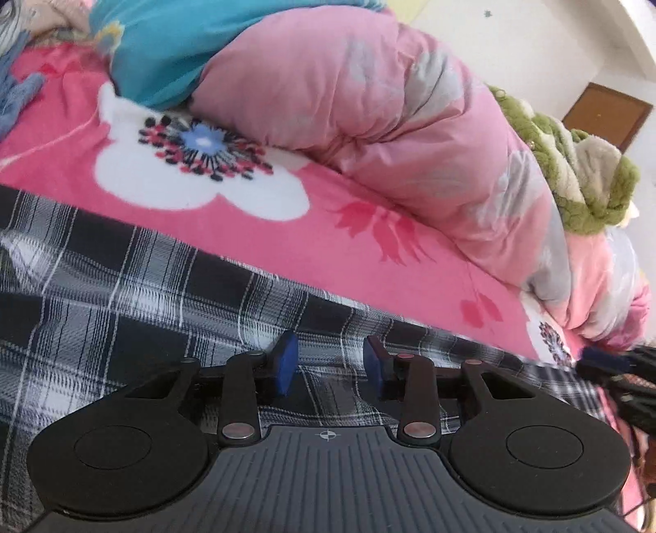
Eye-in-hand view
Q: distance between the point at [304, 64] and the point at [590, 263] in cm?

about 56.9 cm

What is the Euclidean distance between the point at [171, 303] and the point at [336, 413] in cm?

about 9.5 cm

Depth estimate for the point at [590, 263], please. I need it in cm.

about 42.1 cm

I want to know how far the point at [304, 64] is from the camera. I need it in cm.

about 23.8 cm

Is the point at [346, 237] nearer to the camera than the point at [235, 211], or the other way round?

the point at [235, 211]

